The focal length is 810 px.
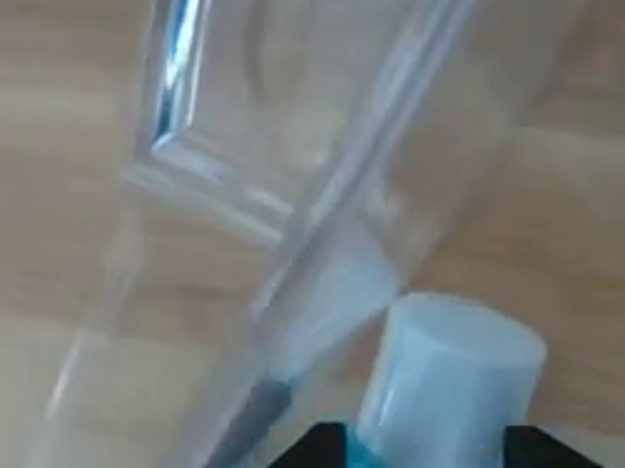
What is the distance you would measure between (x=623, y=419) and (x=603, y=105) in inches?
1.83

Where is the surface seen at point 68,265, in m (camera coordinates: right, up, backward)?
(-0.044, -0.006, -0.149)

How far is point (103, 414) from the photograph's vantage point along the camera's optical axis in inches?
6.04

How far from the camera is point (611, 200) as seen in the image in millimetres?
114

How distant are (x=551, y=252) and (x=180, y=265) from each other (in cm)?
6.2

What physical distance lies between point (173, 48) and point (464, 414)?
0.242 feet

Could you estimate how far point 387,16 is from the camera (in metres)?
0.120

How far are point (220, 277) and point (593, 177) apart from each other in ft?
0.205

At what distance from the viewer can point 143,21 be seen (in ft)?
0.442

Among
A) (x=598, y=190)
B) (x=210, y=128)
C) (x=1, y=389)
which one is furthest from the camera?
(x=1, y=389)

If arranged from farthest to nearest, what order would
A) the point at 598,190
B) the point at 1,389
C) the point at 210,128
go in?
the point at 1,389 → the point at 210,128 → the point at 598,190

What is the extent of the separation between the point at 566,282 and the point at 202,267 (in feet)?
0.197

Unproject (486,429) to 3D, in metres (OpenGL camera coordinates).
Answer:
(0.027, -0.030, -0.120)

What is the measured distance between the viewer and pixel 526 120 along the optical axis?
4.57 inches

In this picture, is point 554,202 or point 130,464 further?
point 130,464

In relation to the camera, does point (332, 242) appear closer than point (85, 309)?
Yes

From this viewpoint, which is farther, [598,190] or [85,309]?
[85,309]

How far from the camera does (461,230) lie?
122mm

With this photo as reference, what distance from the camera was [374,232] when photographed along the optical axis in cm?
12.7

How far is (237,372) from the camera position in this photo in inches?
5.55

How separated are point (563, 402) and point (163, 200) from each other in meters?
0.074

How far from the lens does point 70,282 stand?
0.150 meters

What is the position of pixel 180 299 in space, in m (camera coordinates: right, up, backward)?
(-0.023, -0.012, -0.142)
